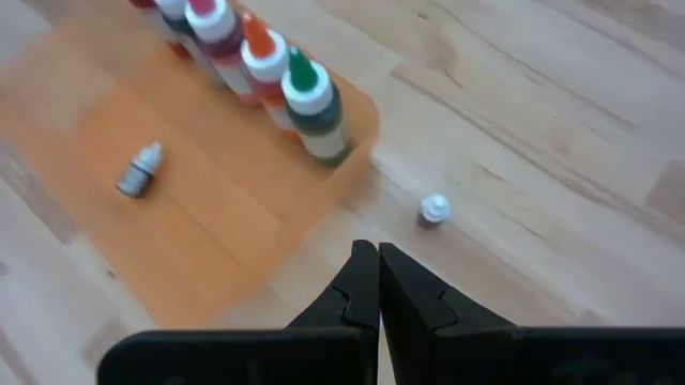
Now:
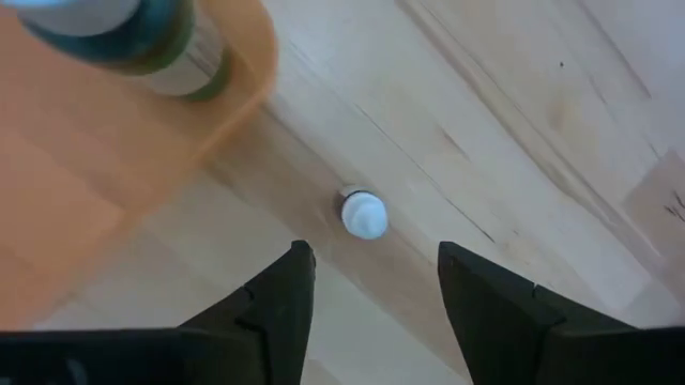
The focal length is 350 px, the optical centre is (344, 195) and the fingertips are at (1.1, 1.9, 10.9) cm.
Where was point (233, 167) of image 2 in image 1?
[356, 201]
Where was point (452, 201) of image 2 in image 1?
[501, 212]
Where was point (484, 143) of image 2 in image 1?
[513, 171]
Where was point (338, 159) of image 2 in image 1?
[417, 191]
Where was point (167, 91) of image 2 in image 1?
[319, 154]
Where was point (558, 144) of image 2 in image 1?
[571, 166]
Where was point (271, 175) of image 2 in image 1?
[377, 204]
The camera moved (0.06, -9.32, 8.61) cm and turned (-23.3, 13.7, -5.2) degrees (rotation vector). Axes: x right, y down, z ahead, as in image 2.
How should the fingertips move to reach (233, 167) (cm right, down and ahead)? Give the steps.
Match in image 1: (356, 201)
Lens distortion: small
Corrected for the turn = (356, 201) rotated by (23.3, -13.7, 5.2) degrees = (274, 46)
Disparity in y = 46 - 167 = -121 px
Pixels from centre = 46 - 195 = -149 px
Depth = (focal length * move down - pixels from centre * move ahead) / disparity = (350 * (-9.32) - (-149) * 8.61) / (-121) = (-3262 - (-1282.89)) / (-121) = -1979.11 / (-121) = 16.4 cm
Right of the camera = (x - centre x) * depth / focal length = (233 - 344) * 16.4 / 350 = -5.2 cm
Down from the camera = (y - centre y) * depth / focal length = (167 - 195) * 16.4 / 350 = -1.3 cm
From the fingertips = (right, down, depth) - fingertips = (-5.2, -1.3, 16.4) - (1.1, 1.9, 10.9) = (-6.3, -3.2, 5.5) cm
Between the fingers? no
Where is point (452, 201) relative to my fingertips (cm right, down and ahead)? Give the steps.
Match in image 1: (501, 212)
Lens distortion: small
Corrected for the turn = (501, 212) rotated by (23.3, -13.7, 5.2) degrees = (418, 79)
Disparity in y = 79 - 201 = -122 px
Pixels from centre = 79 - 195 = -116 px
Depth = (focal length * move down - pixels from centre * move ahead) / disparity = (350 * (-9.32) - (-116) * 8.61) / (-122) = (-3262 - (-998.76)) / (-122) = -2263.24 / (-122) = 18.6 cm
Right of the camera = (x - centre x) * depth / focal length = (452 - 344) * 18.6 / 350 = 5.7 cm
Down from the camera = (y - centre y) * depth / focal length = (201 - 195) * 18.6 / 350 = 0.3 cm
From the fingertips = (right, down, depth) - fingertips = (5.7, 0.3, 18.6) - (1.1, 1.9, 10.9) = (4.6, -1.6, 7.7) cm
Between the fingers? no
